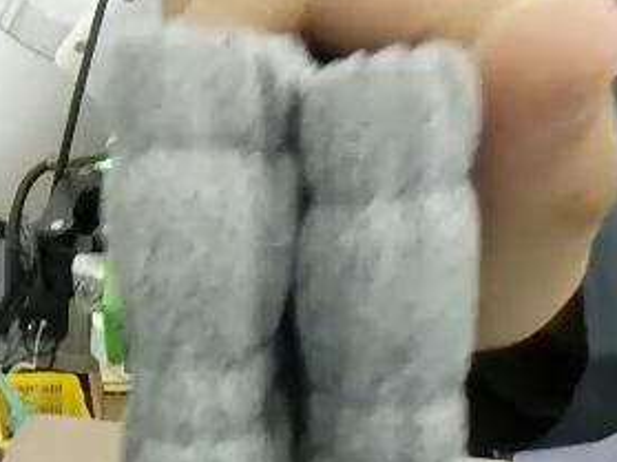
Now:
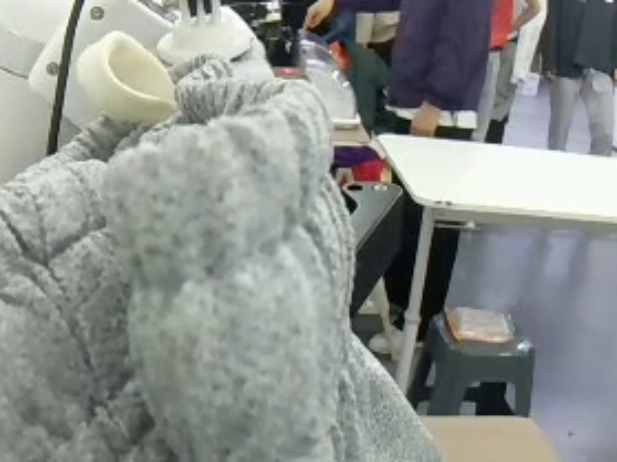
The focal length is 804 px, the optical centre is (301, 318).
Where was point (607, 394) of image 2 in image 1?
[587, 450]
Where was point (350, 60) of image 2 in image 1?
hidden
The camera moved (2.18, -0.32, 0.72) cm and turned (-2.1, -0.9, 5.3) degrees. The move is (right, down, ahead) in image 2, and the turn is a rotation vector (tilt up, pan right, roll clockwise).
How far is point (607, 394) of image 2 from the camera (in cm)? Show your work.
Match in image 1: (587, 450)
Lens distortion: too large to triangulate
Depth by eye ~ 260.5 cm
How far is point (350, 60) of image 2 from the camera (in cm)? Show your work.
Match in image 1: hidden, so can't triangulate
Depth by eye ~ 362.1 cm
